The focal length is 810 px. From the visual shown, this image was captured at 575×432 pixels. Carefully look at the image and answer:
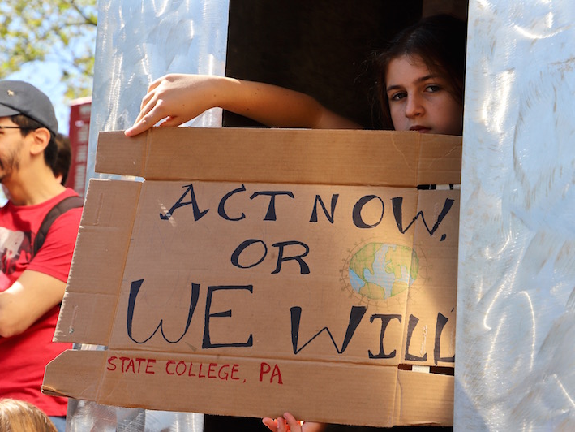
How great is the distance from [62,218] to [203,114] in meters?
0.96

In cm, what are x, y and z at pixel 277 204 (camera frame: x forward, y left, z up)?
(192, 2, 3)

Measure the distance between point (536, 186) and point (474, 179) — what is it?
132 millimetres

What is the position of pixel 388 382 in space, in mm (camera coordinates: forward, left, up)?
(1715, -213, -349)

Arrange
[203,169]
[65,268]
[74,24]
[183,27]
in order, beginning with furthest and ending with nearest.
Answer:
[74,24]
[65,268]
[183,27]
[203,169]

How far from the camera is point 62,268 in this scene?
2945mm

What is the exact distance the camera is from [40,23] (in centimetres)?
1246

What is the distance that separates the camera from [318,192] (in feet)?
6.27

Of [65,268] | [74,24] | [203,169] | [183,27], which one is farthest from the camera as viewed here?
[74,24]

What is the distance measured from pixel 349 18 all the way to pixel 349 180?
1.78 meters

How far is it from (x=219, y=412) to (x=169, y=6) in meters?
1.31

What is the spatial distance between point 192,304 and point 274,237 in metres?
0.24

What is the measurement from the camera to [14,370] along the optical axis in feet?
9.49

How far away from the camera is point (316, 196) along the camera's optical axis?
191 cm

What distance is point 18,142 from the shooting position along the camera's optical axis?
134 inches

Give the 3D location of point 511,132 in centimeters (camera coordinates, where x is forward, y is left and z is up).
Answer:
(168, -46, 17)

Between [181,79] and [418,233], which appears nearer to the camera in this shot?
[418,233]

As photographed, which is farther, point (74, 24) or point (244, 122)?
point (74, 24)

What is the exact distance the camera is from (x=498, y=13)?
1.73m

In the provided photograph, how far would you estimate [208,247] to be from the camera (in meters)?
1.92

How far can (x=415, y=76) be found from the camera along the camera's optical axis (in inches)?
92.5

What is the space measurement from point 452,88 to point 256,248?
31.3 inches

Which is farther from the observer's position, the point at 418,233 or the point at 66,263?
the point at 66,263
